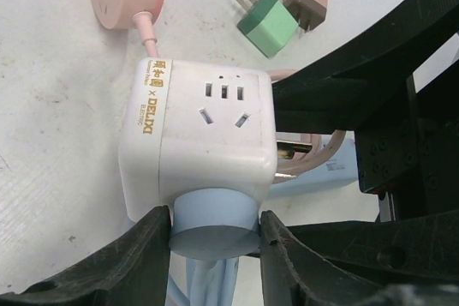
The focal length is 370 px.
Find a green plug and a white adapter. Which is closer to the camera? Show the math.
Green plug: at (269, 24), depth ≈ 33.8 cm
White adapter: at (199, 160), depth ≈ 13.1 cm
Compare the depths: 13.1 < 33.8
Closer: white adapter
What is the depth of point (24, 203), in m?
0.240
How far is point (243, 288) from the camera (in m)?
0.308
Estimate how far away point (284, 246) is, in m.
0.101
